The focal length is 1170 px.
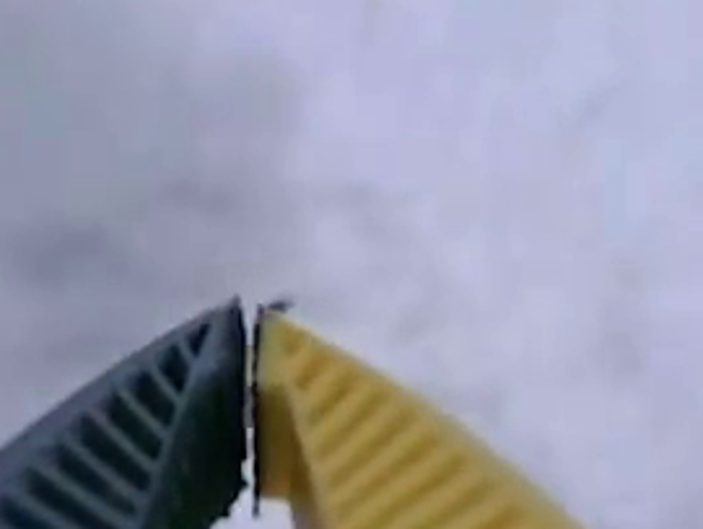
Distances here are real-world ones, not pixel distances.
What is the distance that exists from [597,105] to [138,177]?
5.4cm

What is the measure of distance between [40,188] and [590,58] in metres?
0.07

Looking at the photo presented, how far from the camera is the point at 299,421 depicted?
0.370 ft

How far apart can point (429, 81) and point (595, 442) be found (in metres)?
0.05

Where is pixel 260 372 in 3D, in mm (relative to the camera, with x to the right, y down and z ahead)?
(-9, 11, 120)

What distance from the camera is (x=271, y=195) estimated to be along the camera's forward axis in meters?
0.14

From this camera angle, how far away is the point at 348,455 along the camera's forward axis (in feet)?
0.36

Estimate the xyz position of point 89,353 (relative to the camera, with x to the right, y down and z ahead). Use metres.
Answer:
(-0.032, 0.011, 0.142)

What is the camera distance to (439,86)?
0.14 meters

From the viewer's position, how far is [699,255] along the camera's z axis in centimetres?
14.1

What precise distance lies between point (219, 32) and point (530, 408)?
0.193ft

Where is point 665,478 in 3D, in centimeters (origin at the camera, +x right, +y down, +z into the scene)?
(3.8, 2.6, 14.8)

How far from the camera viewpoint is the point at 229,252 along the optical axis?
13.9 centimetres

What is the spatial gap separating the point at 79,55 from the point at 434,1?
4.2cm

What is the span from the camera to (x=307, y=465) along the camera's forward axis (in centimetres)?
10.8

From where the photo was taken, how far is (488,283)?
14.1 cm

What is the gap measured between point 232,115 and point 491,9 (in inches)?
1.28

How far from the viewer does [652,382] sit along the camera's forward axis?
14.5 cm
